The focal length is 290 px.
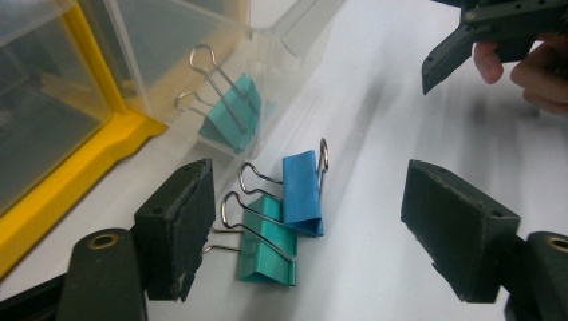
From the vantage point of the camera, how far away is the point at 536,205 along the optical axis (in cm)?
19.8

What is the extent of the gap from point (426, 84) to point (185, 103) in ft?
0.49

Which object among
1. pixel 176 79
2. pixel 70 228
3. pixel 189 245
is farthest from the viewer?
pixel 70 228

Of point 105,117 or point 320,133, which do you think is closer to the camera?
point 105,117

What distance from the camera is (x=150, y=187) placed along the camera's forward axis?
0.577 feet

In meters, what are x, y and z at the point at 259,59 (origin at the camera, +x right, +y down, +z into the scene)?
(-0.009, -0.037, 0.105)

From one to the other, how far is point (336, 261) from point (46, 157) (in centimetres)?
15.7

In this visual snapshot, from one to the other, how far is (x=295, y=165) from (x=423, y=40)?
0.769 feet

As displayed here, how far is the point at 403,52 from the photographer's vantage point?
0.945ft

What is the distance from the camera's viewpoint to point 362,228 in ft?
0.58

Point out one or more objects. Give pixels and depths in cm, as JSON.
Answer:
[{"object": "teal binder clip", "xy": [268, 246], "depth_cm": 14.4}, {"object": "blue binder clip", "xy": [303, 194], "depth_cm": 15.4}]

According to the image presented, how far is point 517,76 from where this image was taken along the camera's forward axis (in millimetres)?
212

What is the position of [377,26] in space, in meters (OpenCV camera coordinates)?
(0.100, -0.146, 0.312)

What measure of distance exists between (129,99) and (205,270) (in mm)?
104

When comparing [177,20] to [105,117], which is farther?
[105,117]

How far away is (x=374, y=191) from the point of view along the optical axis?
7.57 inches

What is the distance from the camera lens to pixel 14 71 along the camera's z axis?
0.11 meters

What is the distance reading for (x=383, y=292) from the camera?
0.511 ft
